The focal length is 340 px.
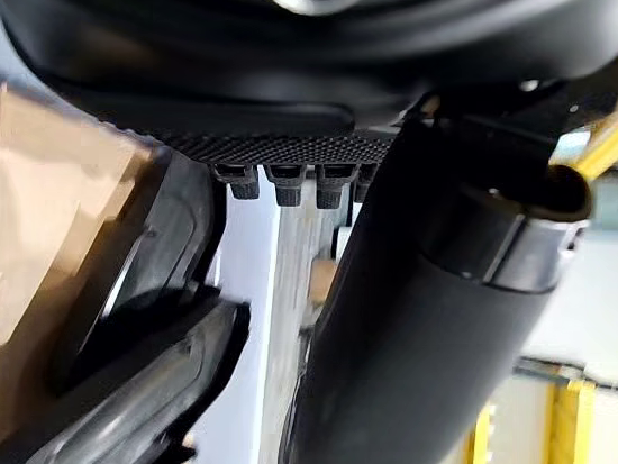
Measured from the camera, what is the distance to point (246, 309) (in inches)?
17.84

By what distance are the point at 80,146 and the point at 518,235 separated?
1.074 ft

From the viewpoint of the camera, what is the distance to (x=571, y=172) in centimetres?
5.3

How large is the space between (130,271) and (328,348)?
295mm

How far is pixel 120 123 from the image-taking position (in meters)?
0.065

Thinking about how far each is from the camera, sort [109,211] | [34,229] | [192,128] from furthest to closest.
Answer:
[109,211] > [34,229] > [192,128]

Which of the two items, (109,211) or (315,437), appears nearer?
(315,437)

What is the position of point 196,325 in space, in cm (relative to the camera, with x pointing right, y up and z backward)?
(-11.4, -9.5, -34.7)

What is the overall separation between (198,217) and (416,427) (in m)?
0.354

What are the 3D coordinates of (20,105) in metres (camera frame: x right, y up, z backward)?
(-0.205, 0.090, -0.244)

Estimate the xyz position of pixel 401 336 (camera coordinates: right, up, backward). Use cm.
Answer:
(1.7, -1.9, -6.2)

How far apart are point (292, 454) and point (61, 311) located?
28.3cm

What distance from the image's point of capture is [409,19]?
0.040 m

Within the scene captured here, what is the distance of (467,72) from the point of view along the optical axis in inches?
1.79

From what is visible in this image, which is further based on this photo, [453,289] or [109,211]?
[109,211]

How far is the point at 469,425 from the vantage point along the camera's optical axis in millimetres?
73

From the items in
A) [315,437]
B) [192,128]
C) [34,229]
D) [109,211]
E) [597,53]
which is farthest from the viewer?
[109,211]

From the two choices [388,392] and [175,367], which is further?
[175,367]

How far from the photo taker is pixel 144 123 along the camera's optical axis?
0.063 metres

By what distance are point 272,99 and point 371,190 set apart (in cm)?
2.4

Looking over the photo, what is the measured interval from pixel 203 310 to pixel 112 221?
0.416ft

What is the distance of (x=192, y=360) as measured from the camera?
34.7cm

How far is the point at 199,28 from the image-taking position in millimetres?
44
